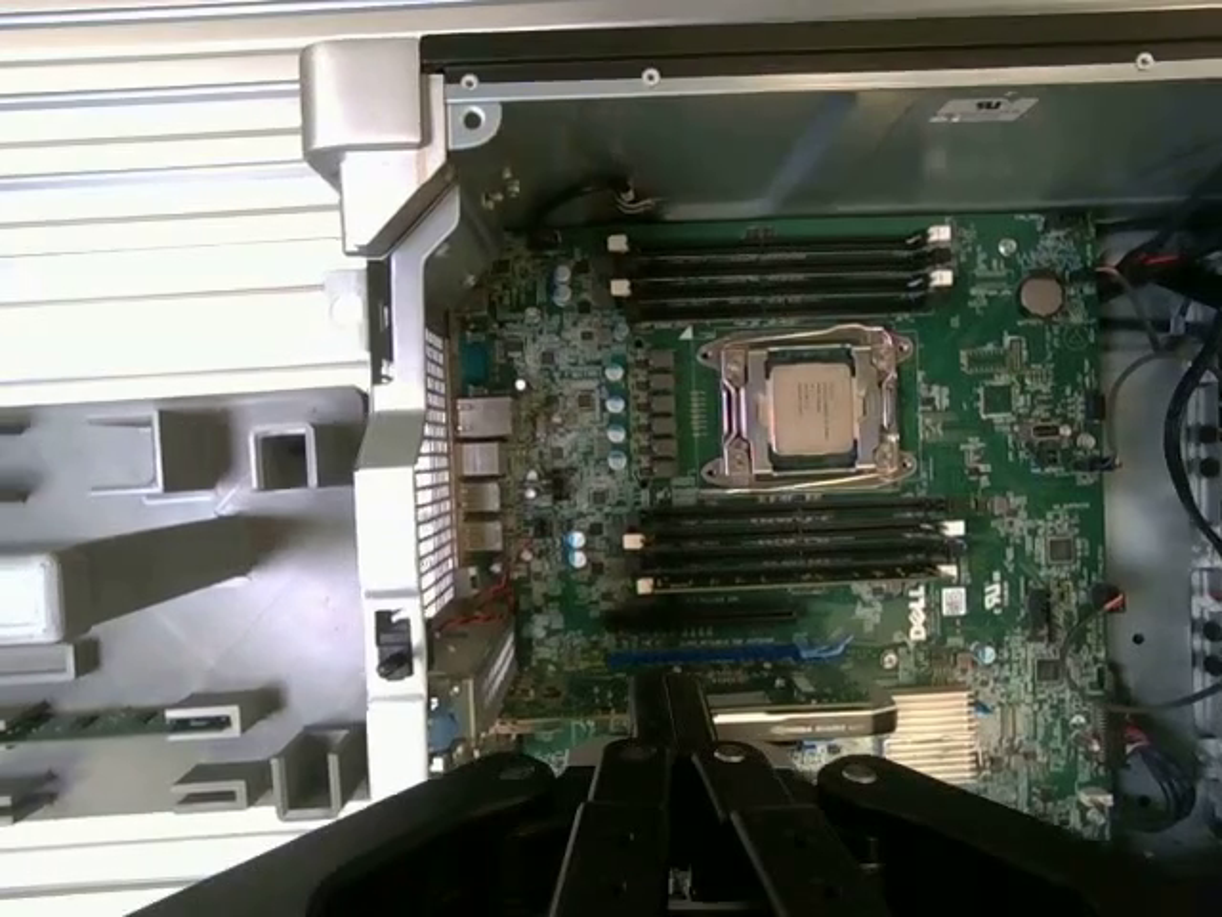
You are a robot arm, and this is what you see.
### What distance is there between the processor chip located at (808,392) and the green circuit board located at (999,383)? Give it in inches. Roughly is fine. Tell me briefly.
I get 4 in.

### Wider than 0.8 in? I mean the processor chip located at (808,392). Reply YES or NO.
YES

